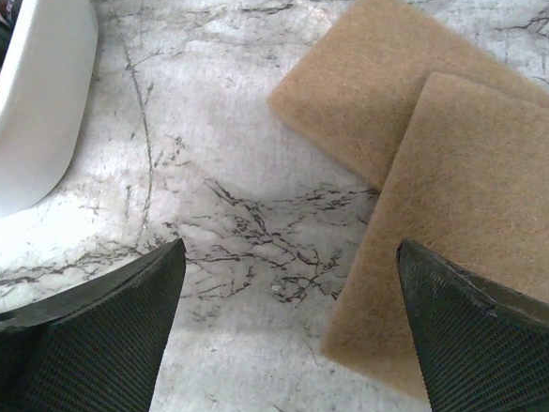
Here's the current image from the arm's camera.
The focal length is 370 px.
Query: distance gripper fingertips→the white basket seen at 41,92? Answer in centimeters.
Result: The gap is 12.0 centimeters.
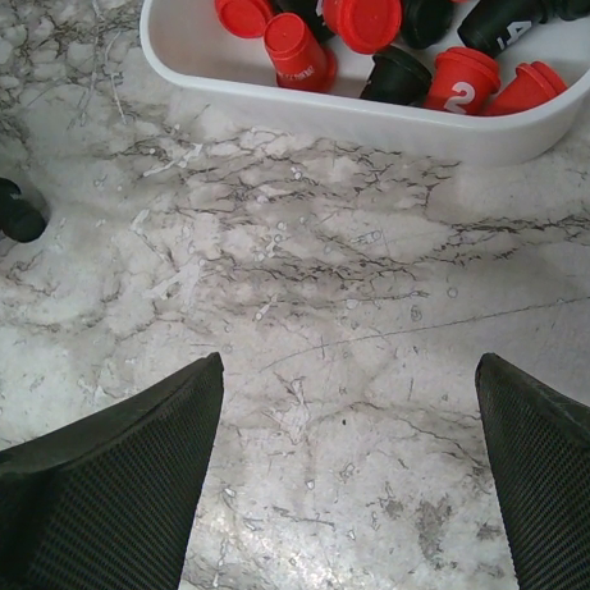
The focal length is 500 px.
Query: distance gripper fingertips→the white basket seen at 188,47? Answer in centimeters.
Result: The gap is 25.1 centimeters.
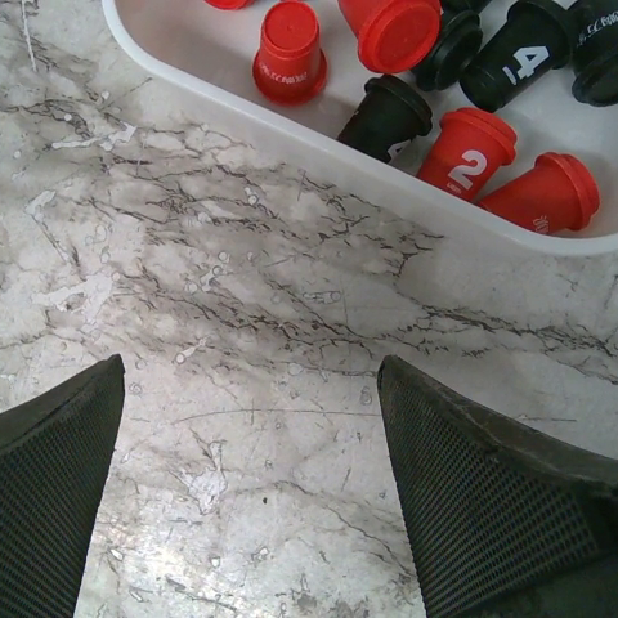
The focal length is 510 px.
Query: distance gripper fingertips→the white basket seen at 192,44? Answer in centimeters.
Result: The gap is 19.8 centimeters.
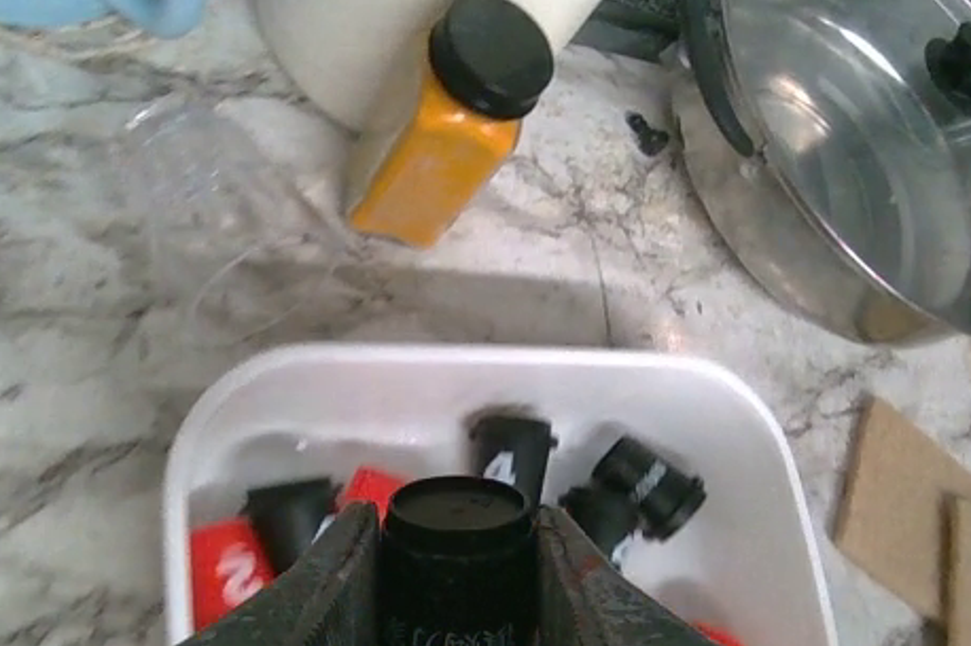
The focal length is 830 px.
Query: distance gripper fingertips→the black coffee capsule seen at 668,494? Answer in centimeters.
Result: The gap is 21.8 centimeters.
